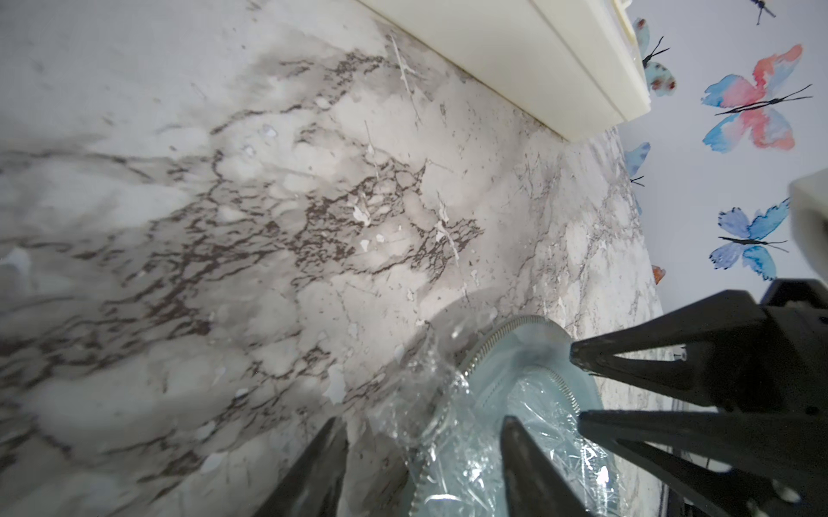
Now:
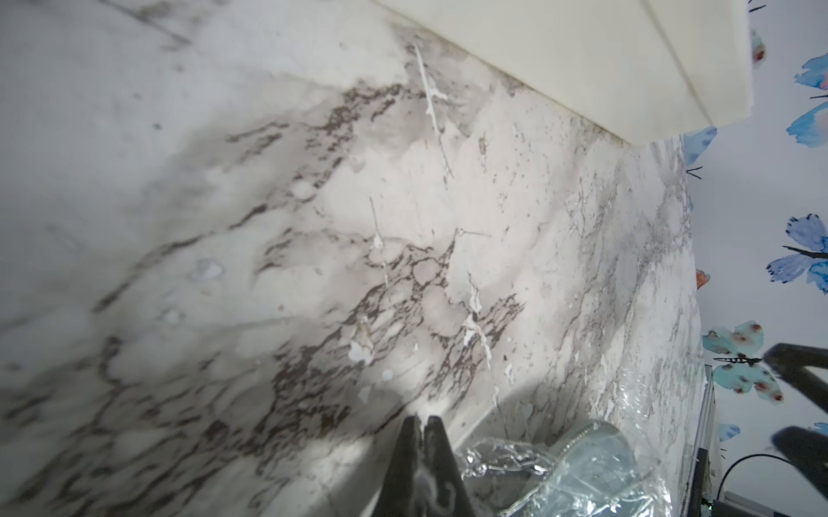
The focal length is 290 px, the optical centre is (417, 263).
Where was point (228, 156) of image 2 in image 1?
[280, 72]
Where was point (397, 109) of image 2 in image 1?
[381, 71]
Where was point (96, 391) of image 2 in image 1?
[210, 177]
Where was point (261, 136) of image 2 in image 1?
[298, 66]
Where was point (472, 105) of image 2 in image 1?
[433, 81]
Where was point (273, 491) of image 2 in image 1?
[306, 281]
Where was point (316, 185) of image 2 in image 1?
[330, 102]
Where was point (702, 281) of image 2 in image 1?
[659, 276]
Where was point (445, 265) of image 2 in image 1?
[419, 180]
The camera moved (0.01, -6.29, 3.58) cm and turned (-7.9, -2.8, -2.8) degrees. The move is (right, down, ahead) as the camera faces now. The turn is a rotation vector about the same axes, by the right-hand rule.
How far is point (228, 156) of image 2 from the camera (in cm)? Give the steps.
Same point in image 1: (280, 72)
Lens distortion: small, but non-square pixels can throw off triangulation
Depth by eye ≈ 6.7 cm
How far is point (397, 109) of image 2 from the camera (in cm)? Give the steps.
Same point in image 1: (381, 71)
Lens distortion: small, but non-square pixels can throw off triangulation
Depth by eye ≈ 9.9 cm
